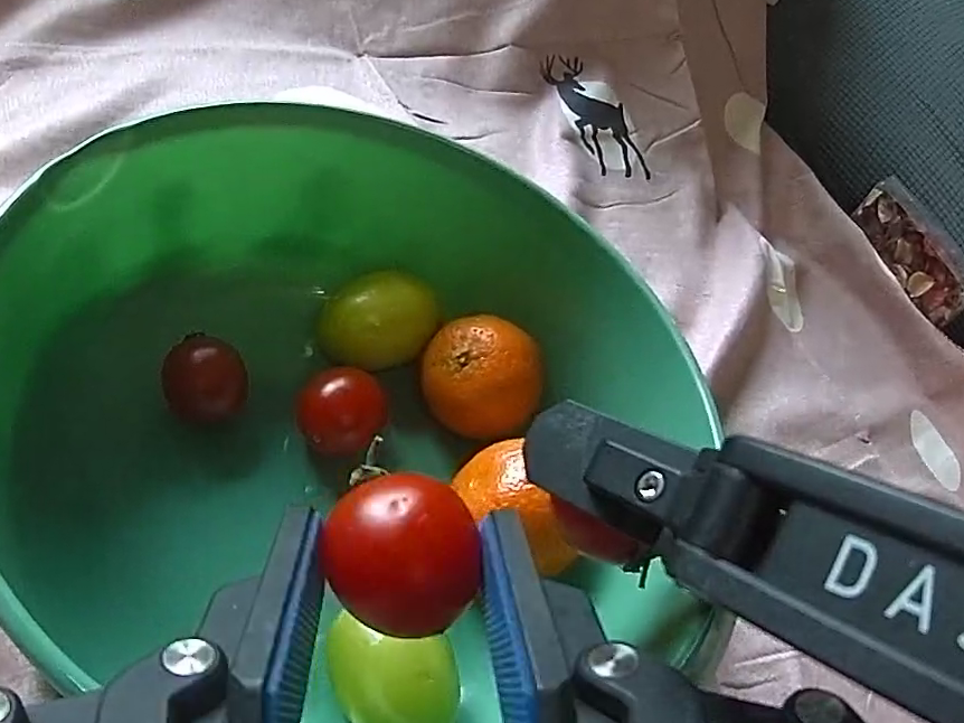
Q1. What's the actual width across the red tomato at column 397, row 546?
A1. 2.8 cm.

Q2. From this vantage point, how far off is the green bowl?
A2. 17.8 cm.

Q3. What's the z-distance of the red tomato at column 397, row 546 from the camera?
A3. 10.9 cm.

